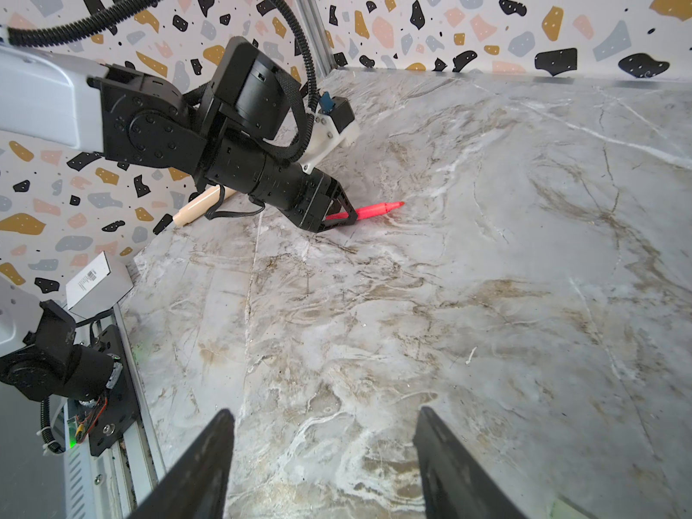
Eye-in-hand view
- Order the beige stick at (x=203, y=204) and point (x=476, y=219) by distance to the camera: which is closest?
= point (x=476, y=219)
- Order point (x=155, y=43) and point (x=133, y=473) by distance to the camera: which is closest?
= point (x=133, y=473)
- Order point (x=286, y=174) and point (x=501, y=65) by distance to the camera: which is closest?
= point (x=286, y=174)
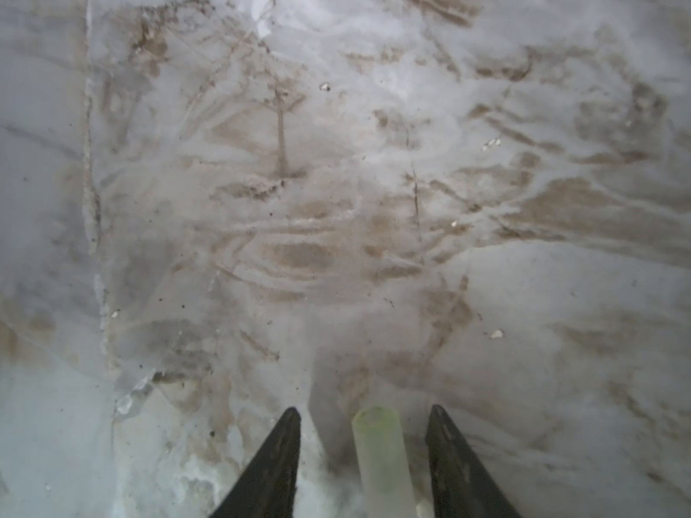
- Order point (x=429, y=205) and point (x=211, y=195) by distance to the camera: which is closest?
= point (x=429, y=205)
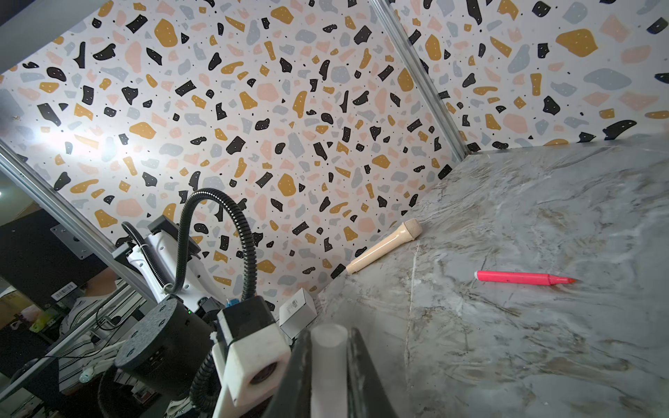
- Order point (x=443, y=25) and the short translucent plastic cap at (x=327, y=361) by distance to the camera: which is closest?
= short translucent plastic cap at (x=327, y=361)
